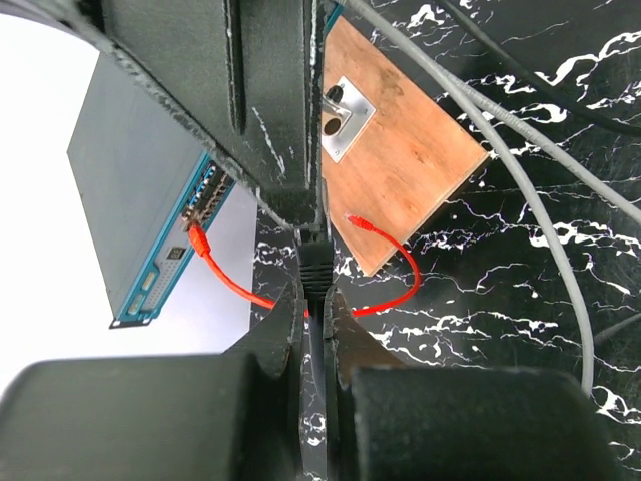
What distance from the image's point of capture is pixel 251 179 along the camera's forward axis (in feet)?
0.38

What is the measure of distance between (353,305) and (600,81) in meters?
0.39

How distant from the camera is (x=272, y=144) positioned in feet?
0.37

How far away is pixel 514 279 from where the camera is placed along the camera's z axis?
1.379ft

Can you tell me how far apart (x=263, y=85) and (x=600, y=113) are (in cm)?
40.1

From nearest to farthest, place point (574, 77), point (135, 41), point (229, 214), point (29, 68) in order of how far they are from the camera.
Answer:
point (135, 41)
point (574, 77)
point (29, 68)
point (229, 214)

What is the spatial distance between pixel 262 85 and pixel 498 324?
1.332 feet

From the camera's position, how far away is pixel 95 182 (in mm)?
450

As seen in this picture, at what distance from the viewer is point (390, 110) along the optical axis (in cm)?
54.1

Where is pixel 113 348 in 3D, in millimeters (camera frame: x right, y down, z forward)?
(-316, 158, 587)

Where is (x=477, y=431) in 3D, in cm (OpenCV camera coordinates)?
(1.3, 1.5, 3.2)

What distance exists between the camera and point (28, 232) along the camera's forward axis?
19.93 inches

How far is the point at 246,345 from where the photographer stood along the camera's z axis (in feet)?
0.28

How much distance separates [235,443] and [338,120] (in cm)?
54.2

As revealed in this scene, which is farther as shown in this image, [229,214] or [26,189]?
[229,214]

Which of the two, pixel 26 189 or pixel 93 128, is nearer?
pixel 93 128

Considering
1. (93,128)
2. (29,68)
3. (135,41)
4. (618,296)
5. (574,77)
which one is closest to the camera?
(135,41)

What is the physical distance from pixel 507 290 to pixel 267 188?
0.38 m

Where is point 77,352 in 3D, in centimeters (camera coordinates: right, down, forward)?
(-34.9, 15.4, 55.2)

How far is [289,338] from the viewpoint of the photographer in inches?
3.45

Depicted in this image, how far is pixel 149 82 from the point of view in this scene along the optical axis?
10.1 cm

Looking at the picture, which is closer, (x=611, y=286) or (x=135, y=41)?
(x=135, y=41)

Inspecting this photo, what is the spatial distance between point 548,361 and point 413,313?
0.531 ft
